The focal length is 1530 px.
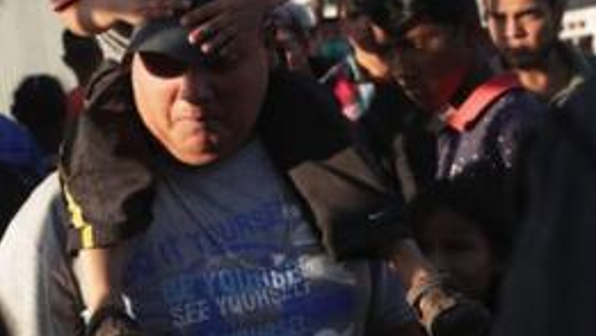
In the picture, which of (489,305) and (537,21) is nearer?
(489,305)

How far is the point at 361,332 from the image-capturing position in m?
2.77

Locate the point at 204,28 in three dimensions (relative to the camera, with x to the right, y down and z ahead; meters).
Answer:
(-0.16, -0.24, 2.63)

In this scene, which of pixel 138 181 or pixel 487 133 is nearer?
pixel 138 181

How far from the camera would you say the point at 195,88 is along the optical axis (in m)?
2.65

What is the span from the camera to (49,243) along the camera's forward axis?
268 cm

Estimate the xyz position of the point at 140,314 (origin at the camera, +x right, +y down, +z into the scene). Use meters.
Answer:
(-0.27, 0.25, 2.61)

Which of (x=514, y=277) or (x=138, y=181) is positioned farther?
(x=138, y=181)

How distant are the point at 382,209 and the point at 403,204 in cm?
10

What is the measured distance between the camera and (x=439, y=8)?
4147 mm

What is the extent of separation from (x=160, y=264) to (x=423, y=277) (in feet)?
1.59

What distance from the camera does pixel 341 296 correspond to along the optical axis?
106 inches

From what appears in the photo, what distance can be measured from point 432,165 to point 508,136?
885 millimetres

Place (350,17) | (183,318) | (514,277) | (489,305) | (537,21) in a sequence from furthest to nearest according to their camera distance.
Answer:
(350,17)
(537,21)
(489,305)
(183,318)
(514,277)

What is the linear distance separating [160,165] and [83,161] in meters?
0.14

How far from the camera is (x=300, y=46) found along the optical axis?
7660 millimetres

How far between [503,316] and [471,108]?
114 inches

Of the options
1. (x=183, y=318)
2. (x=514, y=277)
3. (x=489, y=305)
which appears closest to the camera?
(x=514, y=277)

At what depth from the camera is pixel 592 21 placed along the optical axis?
1253cm

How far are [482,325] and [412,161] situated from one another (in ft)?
6.74

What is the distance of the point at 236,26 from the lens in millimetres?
2685

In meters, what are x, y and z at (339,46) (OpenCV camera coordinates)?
(0.35, -1.02, 12.95)

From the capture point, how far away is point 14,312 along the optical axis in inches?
103
